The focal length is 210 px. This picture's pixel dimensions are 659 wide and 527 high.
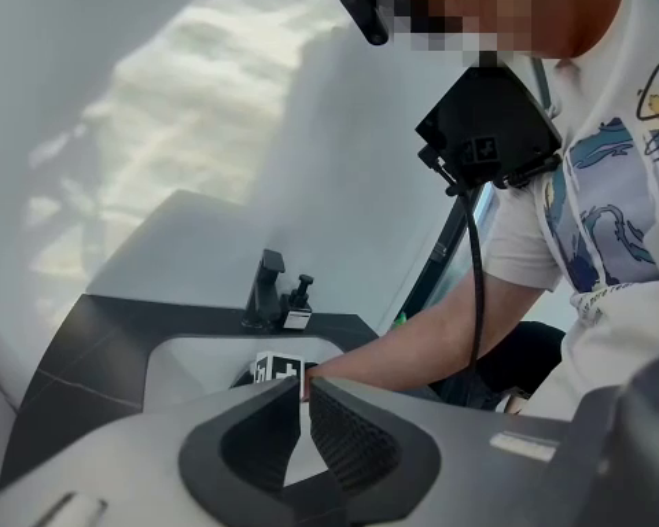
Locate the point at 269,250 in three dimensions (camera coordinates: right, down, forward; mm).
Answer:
(-129, -29, 438)

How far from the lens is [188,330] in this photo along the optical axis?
1.155 feet

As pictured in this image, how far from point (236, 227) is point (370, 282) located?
1.551 ft

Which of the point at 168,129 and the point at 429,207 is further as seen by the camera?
the point at 429,207

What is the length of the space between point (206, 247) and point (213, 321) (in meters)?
0.17

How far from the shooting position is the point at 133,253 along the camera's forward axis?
316mm

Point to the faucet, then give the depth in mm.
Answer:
(265, 288), 399 mm

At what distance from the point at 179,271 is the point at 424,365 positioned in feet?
1.61

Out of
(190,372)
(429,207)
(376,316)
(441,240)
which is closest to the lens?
(190,372)

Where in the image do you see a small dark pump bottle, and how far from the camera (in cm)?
(298,299), 49.5 cm

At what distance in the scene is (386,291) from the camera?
2.600 ft

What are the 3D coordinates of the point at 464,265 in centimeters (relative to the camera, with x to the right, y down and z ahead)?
(127.0, 0.5, 180.4)

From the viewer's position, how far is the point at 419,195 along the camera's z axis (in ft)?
2.20

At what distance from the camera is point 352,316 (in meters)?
0.72

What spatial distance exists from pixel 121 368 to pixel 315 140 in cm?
57.0

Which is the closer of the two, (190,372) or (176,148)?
(176,148)

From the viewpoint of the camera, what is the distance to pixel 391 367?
26.6cm

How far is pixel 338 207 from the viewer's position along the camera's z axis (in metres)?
0.53

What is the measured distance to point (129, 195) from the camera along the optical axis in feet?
0.91
